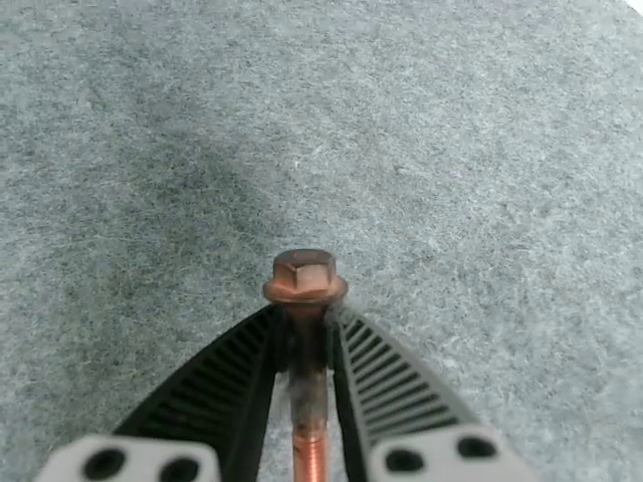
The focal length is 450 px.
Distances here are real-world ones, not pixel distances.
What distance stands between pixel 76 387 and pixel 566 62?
0.365m

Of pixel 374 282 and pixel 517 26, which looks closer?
pixel 374 282

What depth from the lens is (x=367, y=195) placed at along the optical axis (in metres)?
0.259

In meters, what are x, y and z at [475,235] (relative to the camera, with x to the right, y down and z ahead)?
(0.089, -0.003, 0.260)

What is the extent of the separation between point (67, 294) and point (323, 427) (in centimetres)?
14.8

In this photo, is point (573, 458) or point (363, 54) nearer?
point (573, 458)

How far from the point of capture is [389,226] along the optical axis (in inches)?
10.00

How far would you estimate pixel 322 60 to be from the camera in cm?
29.1

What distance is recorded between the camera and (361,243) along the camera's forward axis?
0.247 m

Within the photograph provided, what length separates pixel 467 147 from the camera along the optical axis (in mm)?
283

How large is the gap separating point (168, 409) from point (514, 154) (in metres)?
0.265

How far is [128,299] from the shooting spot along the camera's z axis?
21.8 centimetres

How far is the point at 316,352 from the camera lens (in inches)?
4.92

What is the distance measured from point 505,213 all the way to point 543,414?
111mm

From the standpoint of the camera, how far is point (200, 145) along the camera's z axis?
25.4 centimetres

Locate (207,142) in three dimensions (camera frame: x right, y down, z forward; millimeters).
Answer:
(-64, -56, 256)

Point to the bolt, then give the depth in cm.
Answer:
(304,277), 11.9 cm

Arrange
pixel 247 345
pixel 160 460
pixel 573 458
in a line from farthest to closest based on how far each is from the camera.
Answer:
pixel 573 458 → pixel 247 345 → pixel 160 460
